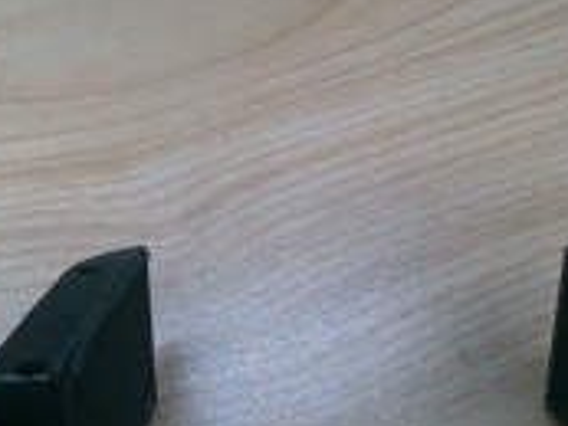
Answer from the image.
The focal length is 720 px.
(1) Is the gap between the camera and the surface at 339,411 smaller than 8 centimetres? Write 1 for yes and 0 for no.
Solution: 0
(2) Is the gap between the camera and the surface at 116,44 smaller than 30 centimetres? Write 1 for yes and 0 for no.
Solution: 1
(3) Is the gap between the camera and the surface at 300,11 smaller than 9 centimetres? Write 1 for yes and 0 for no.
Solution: 0
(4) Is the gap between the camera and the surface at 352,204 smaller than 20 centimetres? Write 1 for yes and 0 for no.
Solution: 1
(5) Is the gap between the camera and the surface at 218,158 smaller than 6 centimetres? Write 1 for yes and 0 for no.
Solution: 0
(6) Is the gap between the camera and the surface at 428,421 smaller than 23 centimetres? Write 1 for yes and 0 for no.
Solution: 1
